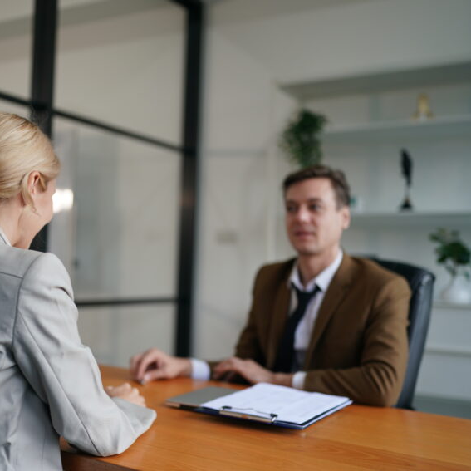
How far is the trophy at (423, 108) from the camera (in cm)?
344.5
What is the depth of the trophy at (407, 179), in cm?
348.9
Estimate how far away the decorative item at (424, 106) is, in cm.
344.5
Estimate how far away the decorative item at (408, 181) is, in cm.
348.9
